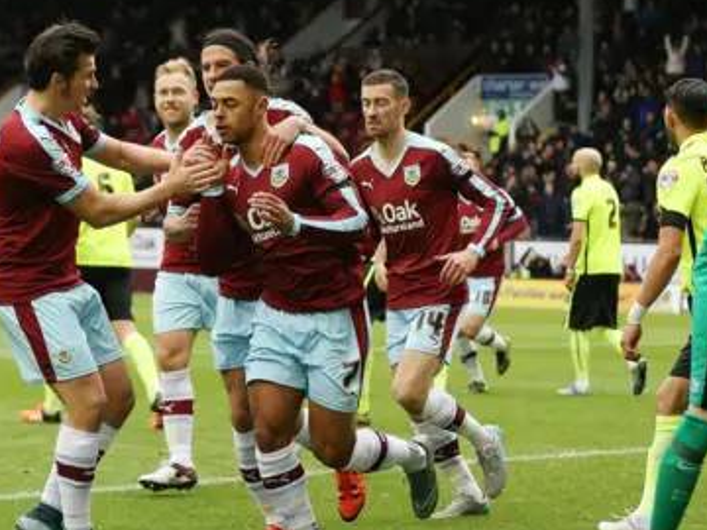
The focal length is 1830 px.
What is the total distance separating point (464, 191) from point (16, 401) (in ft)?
24.5

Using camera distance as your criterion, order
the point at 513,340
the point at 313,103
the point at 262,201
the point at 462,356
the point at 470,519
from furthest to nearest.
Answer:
the point at 313,103
the point at 513,340
the point at 462,356
the point at 470,519
the point at 262,201

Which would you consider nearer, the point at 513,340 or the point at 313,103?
the point at 513,340

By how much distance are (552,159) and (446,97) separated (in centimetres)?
831

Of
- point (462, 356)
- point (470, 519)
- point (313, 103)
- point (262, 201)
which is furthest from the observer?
point (313, 103)

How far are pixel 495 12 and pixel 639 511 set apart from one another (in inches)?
1579

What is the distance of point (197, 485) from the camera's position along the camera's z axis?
1057 cm

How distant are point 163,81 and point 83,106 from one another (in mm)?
2477

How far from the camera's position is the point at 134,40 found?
178 feet

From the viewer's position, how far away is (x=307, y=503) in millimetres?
7762

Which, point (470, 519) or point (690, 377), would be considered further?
point (470, 519)

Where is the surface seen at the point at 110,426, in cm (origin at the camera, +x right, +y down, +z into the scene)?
(-112, 75, 851)

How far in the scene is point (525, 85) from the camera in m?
44.0

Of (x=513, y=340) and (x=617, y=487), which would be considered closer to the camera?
(x=617, y=487)

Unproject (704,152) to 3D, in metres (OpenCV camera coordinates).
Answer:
(1.64, -0.53, 8.50)

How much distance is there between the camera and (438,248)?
970 cm

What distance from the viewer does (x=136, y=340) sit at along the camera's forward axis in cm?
1367

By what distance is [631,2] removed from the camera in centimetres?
4358

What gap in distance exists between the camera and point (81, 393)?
308 inches

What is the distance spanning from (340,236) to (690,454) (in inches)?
69.9

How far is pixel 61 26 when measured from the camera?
789cm

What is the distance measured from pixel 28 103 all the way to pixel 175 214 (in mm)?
1187

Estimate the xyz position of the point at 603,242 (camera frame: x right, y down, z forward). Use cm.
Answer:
(247, -22, 1796)
